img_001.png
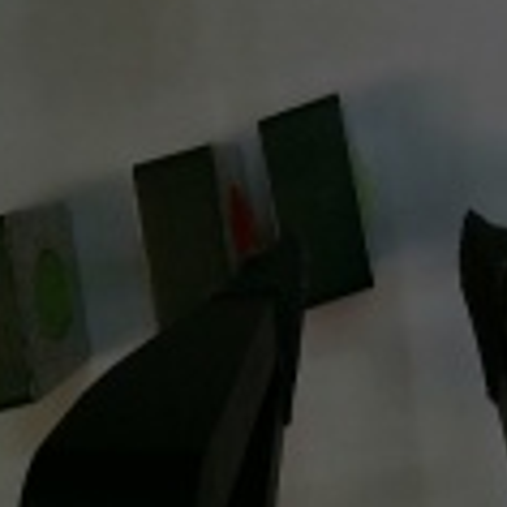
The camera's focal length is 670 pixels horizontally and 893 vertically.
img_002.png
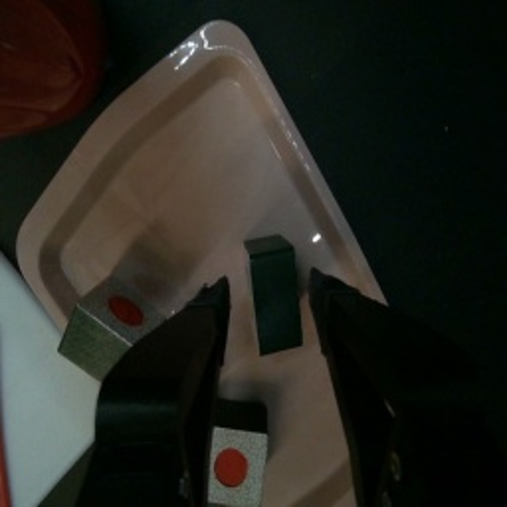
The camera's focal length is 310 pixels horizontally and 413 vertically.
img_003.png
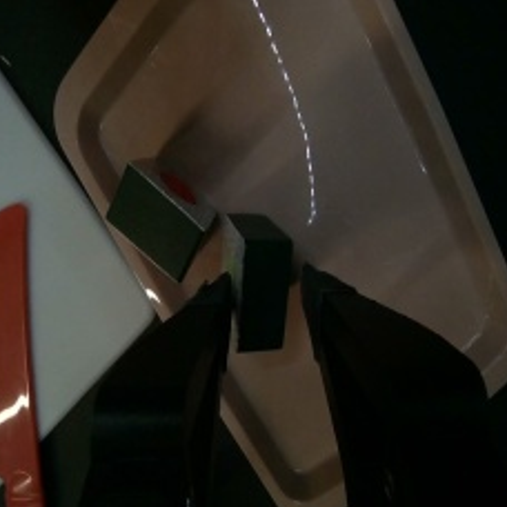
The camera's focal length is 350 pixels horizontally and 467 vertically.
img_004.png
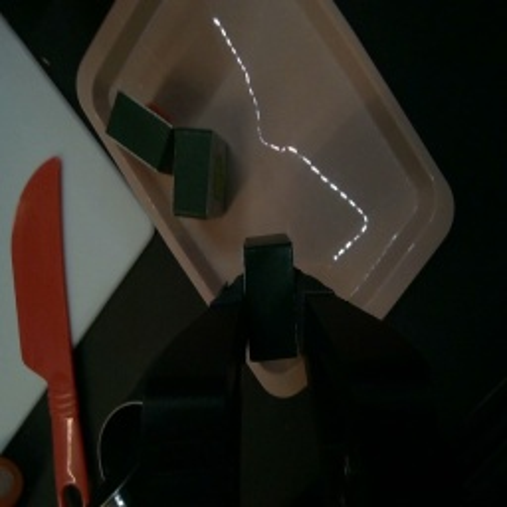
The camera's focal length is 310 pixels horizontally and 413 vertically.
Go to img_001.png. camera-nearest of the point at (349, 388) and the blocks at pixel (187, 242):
blocks at pixel (187, 242)
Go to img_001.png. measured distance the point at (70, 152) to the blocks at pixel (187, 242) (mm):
58
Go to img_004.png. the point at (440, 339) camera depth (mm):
195
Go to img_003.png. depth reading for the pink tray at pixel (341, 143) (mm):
164
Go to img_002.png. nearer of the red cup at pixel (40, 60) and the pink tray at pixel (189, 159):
red cup
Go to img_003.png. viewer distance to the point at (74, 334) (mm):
179
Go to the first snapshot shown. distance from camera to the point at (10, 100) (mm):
210
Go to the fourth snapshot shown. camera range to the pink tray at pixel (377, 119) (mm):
189
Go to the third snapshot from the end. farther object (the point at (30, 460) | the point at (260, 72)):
point at (30, 460)
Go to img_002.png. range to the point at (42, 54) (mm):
113
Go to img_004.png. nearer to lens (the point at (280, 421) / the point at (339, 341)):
point at (339, 341)
